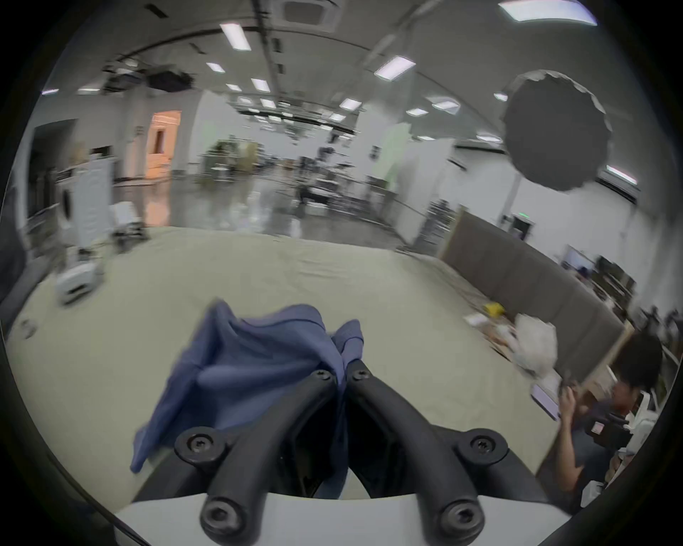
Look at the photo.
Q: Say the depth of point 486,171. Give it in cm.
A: Approximately 563 cm
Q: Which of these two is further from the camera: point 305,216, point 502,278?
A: Point 305,216
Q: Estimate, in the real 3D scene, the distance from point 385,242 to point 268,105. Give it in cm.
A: Approximately 624 cm
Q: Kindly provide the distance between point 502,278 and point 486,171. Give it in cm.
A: Approximately 773 cm
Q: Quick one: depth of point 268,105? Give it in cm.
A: Approximately 485 cm
